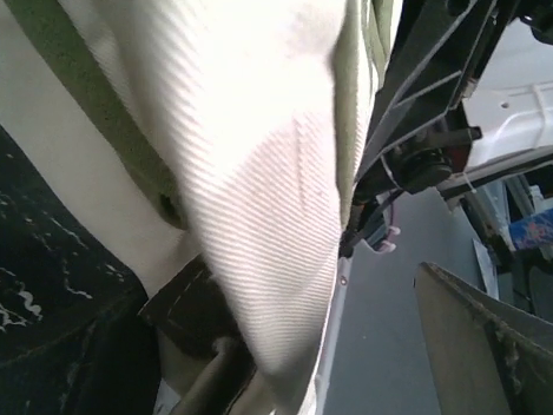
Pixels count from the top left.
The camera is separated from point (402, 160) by 17.6 inches.
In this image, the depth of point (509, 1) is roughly 7.7 inches.
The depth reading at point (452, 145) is 16.7 inches.
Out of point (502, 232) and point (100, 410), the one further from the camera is point (502, 232).
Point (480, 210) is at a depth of 37.3 inches.
